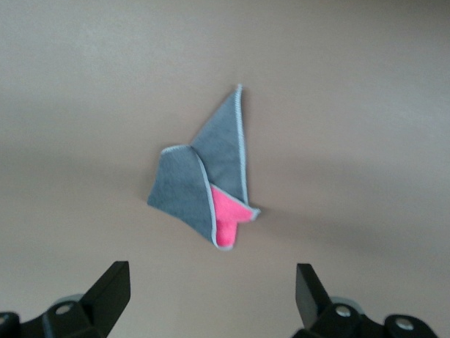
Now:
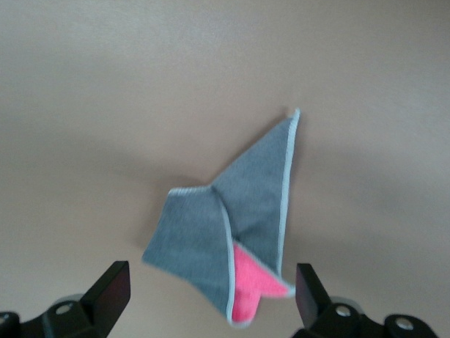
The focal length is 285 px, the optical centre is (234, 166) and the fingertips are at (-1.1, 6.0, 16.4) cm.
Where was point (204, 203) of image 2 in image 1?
[185, 155]
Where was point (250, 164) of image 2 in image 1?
[214, 127]
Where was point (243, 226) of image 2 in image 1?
[216, 172]
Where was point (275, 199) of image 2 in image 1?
[235, 150]
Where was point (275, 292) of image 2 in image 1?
[245, 217]
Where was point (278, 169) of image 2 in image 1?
[233, 127]
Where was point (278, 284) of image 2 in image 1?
[246, 209]
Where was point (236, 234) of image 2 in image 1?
[211, 180]
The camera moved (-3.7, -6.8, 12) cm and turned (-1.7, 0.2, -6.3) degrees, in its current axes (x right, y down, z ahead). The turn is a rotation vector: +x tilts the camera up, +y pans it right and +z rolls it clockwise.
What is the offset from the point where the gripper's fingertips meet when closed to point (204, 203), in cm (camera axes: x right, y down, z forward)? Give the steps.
In image 1: (185, 155)
Lens distortion: small
With the camera's turn undone = (185, 155) rotated by (1.7, -0.2, 6.3) degrees = (186, 141)
Parallax in y = 141 - 203 = -62 px
Pixels from centre = 141 - 166 = -25 px
Depth = (focal length * move down - pixels from centre * move ahead) / parallax = (285 * (-6.8) - (-25) * 12) / (-62) = (-1938 - (-300)) / (-62) = -1638 / (-62) = 26.4 cm
Right of the camera = (x - centre x) * depth / focal length = (204 - 234) * 26.4 / 285 = -2.8 cm
Down from the camera = (y - centre y) * depth / focal length = (203 - 166) * 26.4 / 285 = 3.4 cm
Offset = (right, down, depth) - fingertips = (-2.8, 3.4, 26.4) - (-1.1, 6.0, 16.4) = (-1.7, -2.6, 10.0) cm
Between the fingers? no
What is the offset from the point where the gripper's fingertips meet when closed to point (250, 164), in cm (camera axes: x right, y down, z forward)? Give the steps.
In image 1: (214, 127)
Lens distortion: small
With the camera's turn undone = (214, 127) rotated by (1.7, -0.2, 6.3) degrees = (218, 116)
Parallax in y = 116 - 164 = -48 px
Pixels from centre = 116 - 166 = -50 px
Depth = (focal length * move down - pixels from centre * move ahead) / parallax = (285 * (-6.8) - (-50) * 12) / (-48) = (-1938 - (-600)) / (-48) = -1338 / (-48) = 27.9 cm
Right of the camera = (x - centre x) * depth / focal length = (250 - 234) * 27.9 / 285 = 1.6 cm
Down from the camera = (y - centre y) * depth / focal length = (164 - 166) * 27.9 / 285 = -0.2 cm
Offset = (right, down, depth) - fingertips = (1.6, -0.2, 27.9) - (-1.1, 6.0, 16.4) = (2.7, -6.2, 11.5) cm
Between the fingers? no
